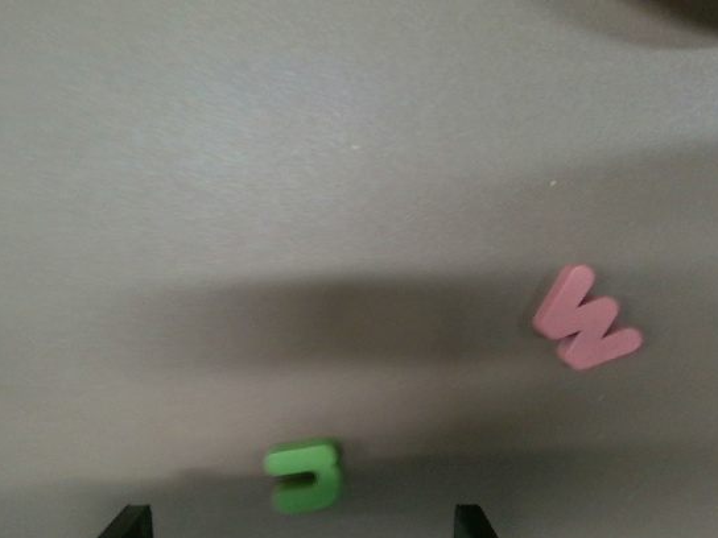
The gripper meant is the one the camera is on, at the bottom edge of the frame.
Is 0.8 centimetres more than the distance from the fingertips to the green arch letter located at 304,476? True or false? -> false
